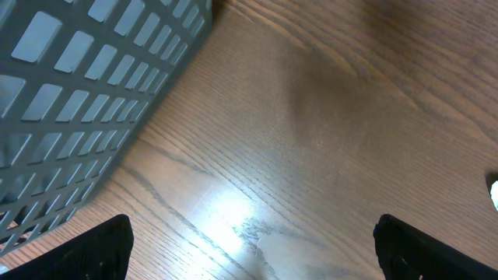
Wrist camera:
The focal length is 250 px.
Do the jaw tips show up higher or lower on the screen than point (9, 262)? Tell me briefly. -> In the 2D image, the jaw tips appear higher than point (9, 262).
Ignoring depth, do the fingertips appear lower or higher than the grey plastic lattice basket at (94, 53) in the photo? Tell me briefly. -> In the photo, the fingertips appear lower than the grey plastic lattice basket at (94, 53).
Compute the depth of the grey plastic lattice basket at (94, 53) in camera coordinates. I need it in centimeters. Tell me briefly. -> I'd say 16.0 centimetres.
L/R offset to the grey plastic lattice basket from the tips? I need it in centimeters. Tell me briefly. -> It's 9.9 centimetres left.
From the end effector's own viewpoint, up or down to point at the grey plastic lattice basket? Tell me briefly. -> In the picture, up.
